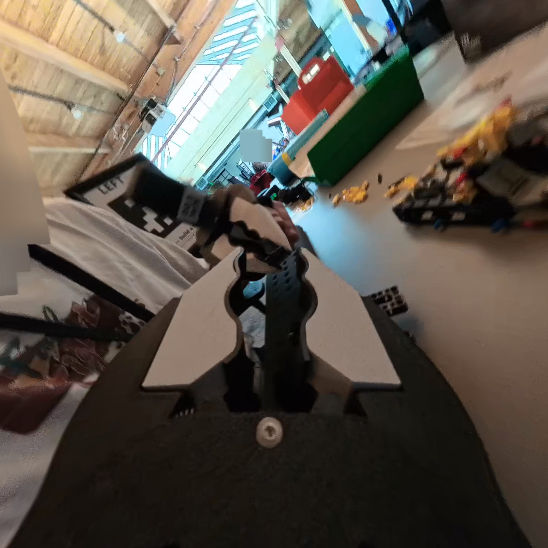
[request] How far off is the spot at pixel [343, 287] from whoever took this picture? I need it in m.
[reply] about 0.099 metres
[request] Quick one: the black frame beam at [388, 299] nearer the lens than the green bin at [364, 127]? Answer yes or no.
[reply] yes
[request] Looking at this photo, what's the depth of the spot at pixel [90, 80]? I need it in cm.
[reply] about 318.3 centimetres
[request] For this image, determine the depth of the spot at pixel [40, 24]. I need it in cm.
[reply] about 250.9 centimetres
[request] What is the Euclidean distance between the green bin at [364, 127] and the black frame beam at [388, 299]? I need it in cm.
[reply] about 49.3 centimetres
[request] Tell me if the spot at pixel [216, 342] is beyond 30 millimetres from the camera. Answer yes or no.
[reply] yes
